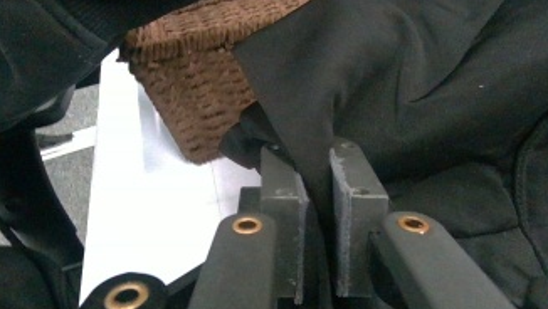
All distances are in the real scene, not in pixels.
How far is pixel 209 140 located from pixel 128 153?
90 millimetres

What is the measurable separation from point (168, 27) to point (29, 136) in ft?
0.786

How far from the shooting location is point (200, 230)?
10.82 inches

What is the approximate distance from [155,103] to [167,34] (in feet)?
0.168

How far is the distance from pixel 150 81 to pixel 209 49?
4.4cm

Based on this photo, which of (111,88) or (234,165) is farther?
(111,88)

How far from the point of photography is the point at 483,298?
0.171 ft

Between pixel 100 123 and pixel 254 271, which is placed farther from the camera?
pixel 100 123

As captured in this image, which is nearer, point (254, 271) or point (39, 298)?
point (254, 271)

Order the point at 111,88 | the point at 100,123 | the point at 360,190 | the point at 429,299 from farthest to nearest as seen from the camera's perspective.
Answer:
the point at 111,88 > the point at 100,123 > the point at 360,190 > the point at 429,299

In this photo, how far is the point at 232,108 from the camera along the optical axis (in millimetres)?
277

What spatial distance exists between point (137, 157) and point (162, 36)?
14.4 cm

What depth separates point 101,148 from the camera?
34.2 centimetres

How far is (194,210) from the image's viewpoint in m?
0.286

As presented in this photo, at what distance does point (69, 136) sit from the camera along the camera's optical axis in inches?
53.20

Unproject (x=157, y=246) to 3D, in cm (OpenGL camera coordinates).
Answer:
(-8.7, -6.8, -27.3)

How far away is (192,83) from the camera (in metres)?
0.248

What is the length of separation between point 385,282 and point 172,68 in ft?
0.664

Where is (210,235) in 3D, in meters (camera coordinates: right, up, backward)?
(-0.046, -0.060, -0.271)

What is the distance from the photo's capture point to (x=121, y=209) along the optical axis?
298 millimetres

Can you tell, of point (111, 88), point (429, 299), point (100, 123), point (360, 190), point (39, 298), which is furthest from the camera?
point (111, 88)

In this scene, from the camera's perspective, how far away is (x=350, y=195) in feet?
0.244

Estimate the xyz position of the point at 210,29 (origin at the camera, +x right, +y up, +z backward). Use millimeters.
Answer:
(-39, 77, -222)
